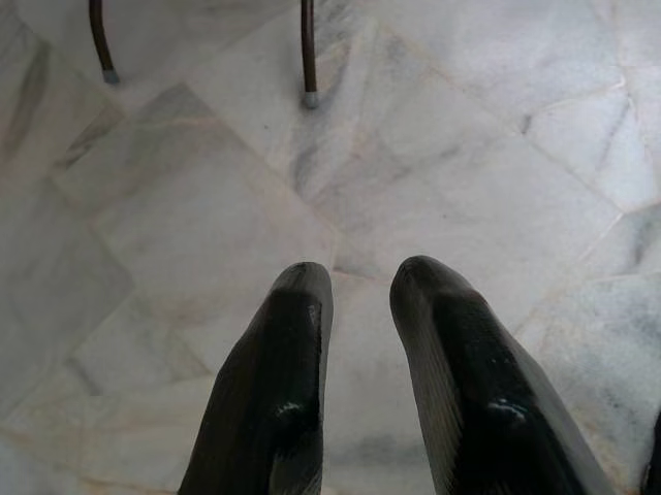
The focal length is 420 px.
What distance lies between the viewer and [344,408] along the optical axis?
681mm

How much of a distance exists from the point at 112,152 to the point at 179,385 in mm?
500

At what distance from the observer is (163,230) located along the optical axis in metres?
0.84

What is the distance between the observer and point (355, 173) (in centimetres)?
73.4

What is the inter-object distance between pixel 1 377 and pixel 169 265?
44.3cm

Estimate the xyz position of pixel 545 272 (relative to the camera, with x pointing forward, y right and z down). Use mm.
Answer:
(654, 337, 40)

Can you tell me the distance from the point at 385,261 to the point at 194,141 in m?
0.46

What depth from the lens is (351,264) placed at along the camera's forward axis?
713mm

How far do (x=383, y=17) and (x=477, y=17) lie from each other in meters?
0.17

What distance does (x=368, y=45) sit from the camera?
76.5 cm

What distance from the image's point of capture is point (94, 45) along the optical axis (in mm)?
895

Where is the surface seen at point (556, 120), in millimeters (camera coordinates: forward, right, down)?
(683, 370, -211)

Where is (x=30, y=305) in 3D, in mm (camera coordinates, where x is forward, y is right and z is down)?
(877, -637, 123)

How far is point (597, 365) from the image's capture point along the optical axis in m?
0.62

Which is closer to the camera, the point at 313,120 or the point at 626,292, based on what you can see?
the point at 626,292

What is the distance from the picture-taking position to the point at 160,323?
2.681 ft

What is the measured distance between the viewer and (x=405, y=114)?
0.73m

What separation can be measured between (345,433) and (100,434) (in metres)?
0.51

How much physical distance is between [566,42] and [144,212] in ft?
2.77

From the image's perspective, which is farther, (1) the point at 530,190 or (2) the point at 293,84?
(2) the point at 293,84
